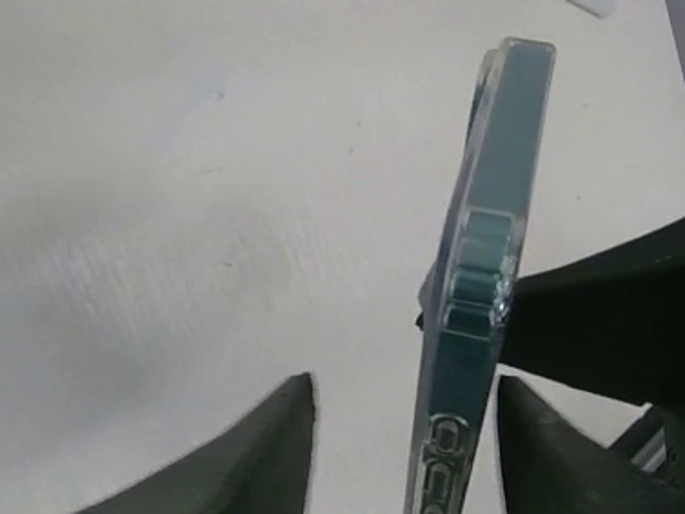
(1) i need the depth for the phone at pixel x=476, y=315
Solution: About 11.3 cm
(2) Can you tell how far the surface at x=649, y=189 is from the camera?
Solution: About 58.3 cm
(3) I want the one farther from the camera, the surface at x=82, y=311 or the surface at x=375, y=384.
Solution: The surface at x=375, y=384
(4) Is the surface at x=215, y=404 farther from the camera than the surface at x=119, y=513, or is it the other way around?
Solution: The surface at x=215, y=404
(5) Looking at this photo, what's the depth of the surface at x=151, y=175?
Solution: About 31.7 cm
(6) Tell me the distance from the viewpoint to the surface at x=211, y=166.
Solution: About 33.5 cm
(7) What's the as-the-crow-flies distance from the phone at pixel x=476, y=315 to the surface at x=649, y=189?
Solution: About 53.1 cm
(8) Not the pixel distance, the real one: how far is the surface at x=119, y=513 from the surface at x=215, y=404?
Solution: About 24.7 cm
